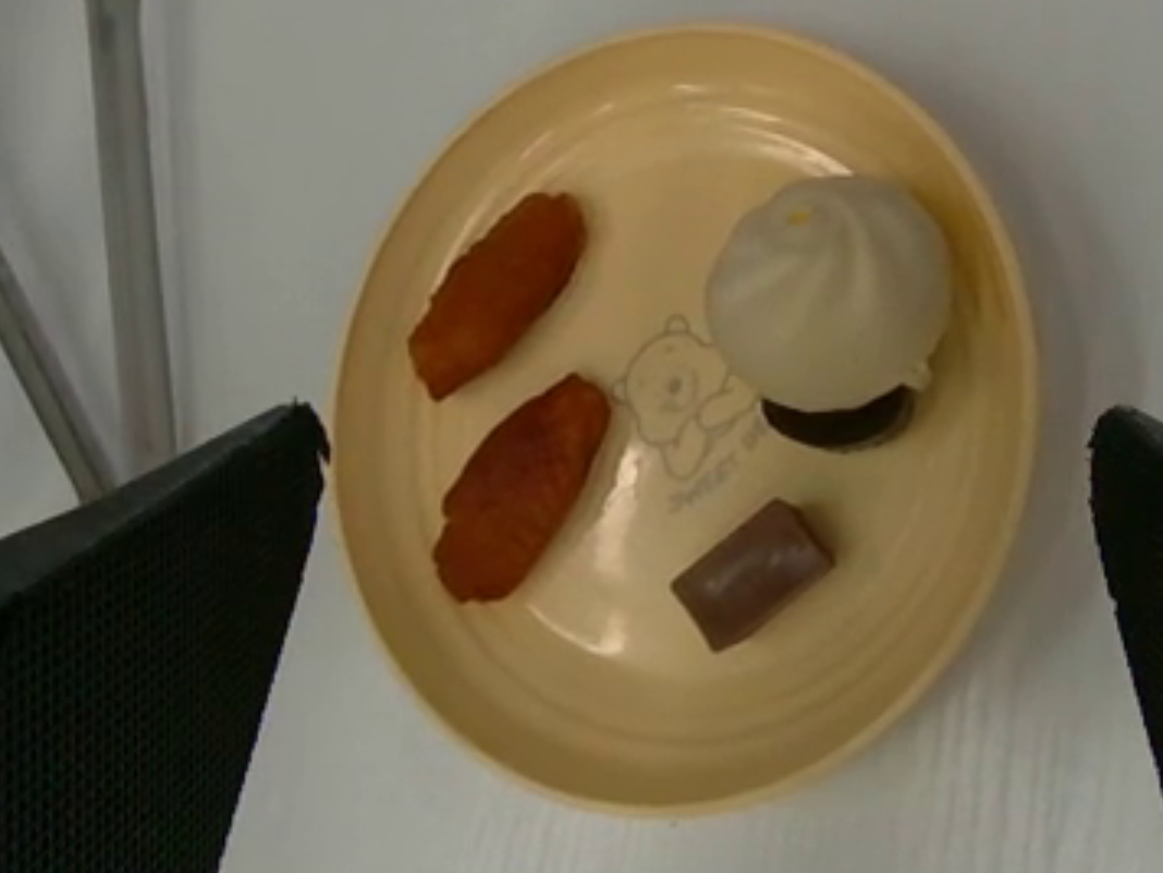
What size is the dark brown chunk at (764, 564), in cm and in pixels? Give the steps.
Actual size ≈ 3.6 cm
Edge pixels: (694, 620), (809, 529)
Size in pixels = √((809 − 694)² + (620 − 529)²) = 147 px
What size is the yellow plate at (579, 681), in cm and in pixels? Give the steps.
Actual size ≈ 19.5 cm
Edge pixels: (539, 782), (830, 54)
Size in pixels = √((830 − 539)² + (782 − 54)²) = 784 px
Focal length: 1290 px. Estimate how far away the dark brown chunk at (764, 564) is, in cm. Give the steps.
Depth = focal length × actual size / size in pixels = 1290 × 3.6 / 147 = 31.6 cm
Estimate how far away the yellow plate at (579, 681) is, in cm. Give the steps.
Depth = focal length × actual size / size in pixels = 1290 × 19.5 / 784 = 32.1 cm
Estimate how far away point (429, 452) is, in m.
0.367
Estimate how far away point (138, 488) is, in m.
0.115
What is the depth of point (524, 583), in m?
0.347
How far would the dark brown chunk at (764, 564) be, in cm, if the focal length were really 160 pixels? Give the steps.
Depth = focal length × actual size / size in pixels = 160 × 3.6 / 147 = 3.9 cm
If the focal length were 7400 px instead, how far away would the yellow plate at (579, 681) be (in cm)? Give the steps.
Depth = focal length × actual size / size in pixels = 7400 × 19.5 / 784 = 184.1 cm
